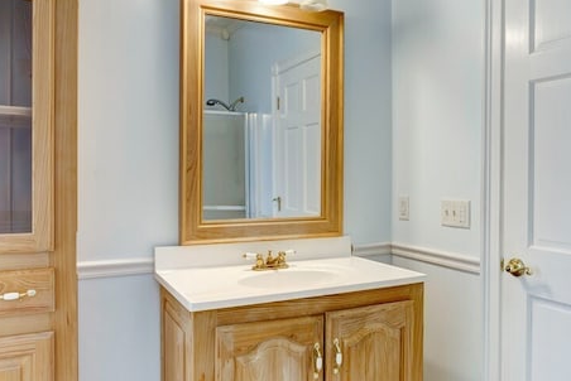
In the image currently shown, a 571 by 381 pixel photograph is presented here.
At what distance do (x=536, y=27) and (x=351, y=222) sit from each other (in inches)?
41.6

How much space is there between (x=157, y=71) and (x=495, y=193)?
1.31 metres

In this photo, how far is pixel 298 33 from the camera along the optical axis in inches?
80.2

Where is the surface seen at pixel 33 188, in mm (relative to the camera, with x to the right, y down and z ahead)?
(-671, -5, 1313)

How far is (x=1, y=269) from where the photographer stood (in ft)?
4.25

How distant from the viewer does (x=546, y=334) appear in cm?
158

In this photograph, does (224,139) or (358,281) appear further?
(224,139)

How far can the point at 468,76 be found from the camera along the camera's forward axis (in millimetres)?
1842

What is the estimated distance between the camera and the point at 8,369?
4.27 feet

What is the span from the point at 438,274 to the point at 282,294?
86 cm

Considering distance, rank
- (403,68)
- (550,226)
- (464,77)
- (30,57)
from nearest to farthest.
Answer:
(30,57) < (550,226) < (464,77) < (403,68)

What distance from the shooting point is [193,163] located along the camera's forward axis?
6.01ft

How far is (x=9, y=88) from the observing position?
1.32m

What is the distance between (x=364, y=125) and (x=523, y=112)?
28.7 inches

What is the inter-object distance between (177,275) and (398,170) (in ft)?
3.64

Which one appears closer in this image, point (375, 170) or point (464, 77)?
point (464, 77)

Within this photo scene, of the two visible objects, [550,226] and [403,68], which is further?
[403,68]

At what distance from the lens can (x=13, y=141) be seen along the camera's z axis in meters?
1.32

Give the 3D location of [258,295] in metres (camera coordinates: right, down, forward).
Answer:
(-0.08, 0.31, 1.43)

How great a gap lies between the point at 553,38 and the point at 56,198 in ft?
5.20

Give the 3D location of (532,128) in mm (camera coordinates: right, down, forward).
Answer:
(830, -210, 1608)

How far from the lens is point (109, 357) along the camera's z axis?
1.74m

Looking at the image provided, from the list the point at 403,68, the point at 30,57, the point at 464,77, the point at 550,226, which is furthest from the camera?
the point at 403,68
